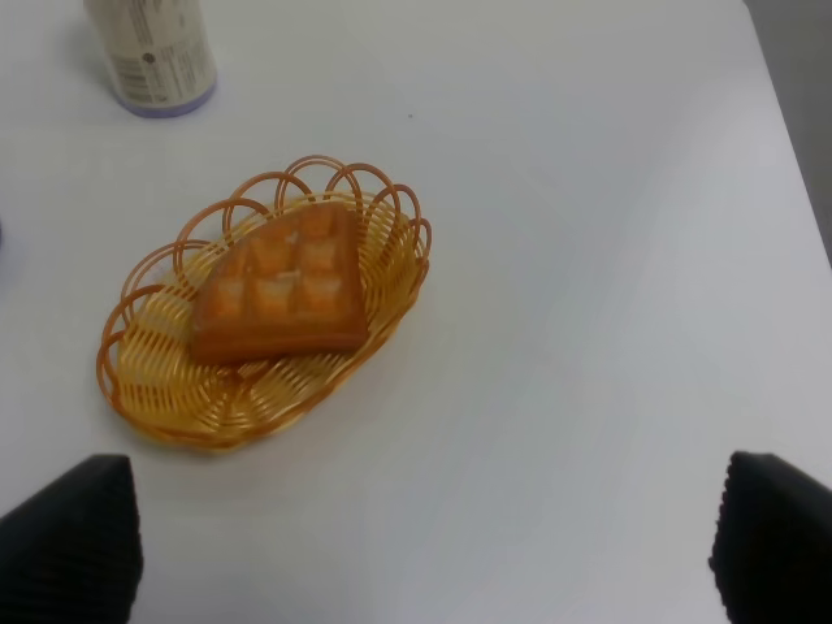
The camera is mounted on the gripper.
<question>Set the gripper width for the waffle: how wide is it?</question>
<answer>Best guess: 7.6 cm.</answer>
<question>How distant is the waffle at x=280, y=285 from the basket at x=169, y=390?</question>
<answer>Estimated: 7.3 cm.</answer>
